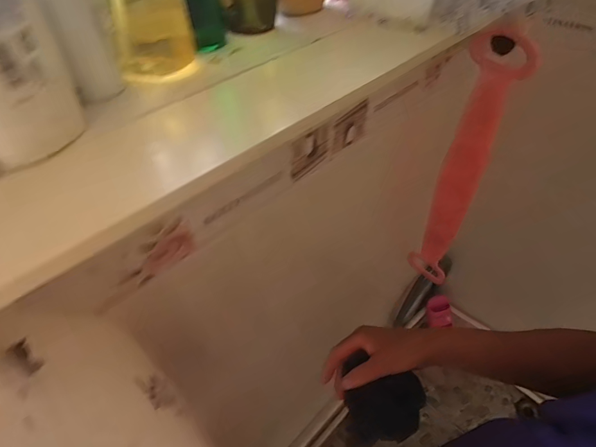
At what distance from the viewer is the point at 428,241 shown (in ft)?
3.00

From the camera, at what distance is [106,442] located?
23.4 cm

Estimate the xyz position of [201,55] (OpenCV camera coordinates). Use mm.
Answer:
(-96, -169, 372)

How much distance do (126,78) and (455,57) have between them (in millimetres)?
543

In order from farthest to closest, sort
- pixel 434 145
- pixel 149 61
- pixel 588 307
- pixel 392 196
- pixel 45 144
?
pixel 392 196, pixel 434 145, pixel 588 307, pixel 149 61, pixel 45 144

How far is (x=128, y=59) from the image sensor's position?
0.34 m

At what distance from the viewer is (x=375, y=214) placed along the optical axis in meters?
1.00

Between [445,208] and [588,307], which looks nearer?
[588,307]

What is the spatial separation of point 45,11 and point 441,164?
0.69 metres

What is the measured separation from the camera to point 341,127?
1.630 feet

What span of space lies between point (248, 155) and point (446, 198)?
0.66 metres

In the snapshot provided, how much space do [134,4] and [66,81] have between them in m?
0.11

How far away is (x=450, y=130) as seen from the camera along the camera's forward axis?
699 mm

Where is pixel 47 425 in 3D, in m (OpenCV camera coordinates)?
(-0.149, 0.120, 0.217)

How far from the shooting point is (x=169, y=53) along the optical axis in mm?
351

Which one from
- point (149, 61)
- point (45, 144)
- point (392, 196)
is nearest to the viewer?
point (45, 144)

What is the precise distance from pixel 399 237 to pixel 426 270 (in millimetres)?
115

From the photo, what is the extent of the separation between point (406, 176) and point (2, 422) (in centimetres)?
81.4

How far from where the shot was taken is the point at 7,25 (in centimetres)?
21.8

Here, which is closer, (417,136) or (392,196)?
(417,136)

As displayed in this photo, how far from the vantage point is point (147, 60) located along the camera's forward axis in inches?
13.63

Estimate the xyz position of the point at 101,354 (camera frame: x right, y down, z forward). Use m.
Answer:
(-0.167, 0.112, 0.312)
